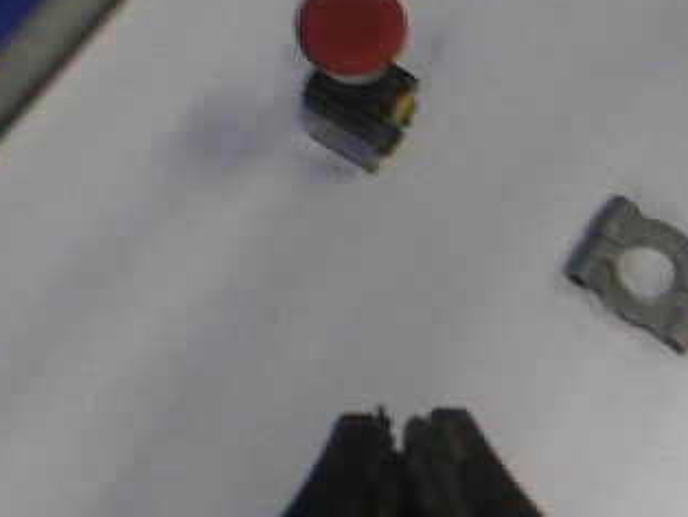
Estimate how far from the lens the spot at pixel (314, 150) is. Measure in cm. -> 41.5 cm.
Need to know the nearer one: the spot at pixel (537, 498) or the spot at pixel (459, 71). -> The spot at pixel (537, 498).
I need to know: is the spot at pixel (443, 82) over 91 cm from the camera? (yes/no) -> No.
i need the depth for the spot at pixel (678, 375)
Measure in cm. -> 38.3 cm.
